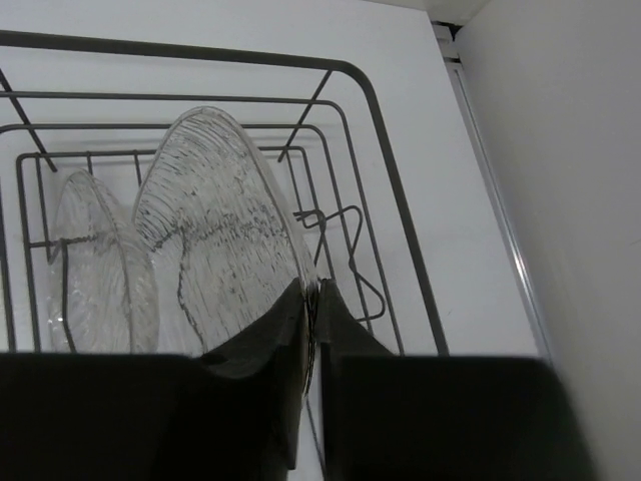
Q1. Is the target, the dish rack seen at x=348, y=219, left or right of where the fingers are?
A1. Right.

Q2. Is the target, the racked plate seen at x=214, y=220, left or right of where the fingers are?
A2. Left.

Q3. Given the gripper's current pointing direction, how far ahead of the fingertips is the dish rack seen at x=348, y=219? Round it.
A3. 0.17 metres forward.

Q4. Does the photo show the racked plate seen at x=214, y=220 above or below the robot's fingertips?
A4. Above.

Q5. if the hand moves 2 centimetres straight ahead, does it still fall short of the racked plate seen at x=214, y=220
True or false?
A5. True

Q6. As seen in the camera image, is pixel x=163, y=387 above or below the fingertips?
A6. Below.

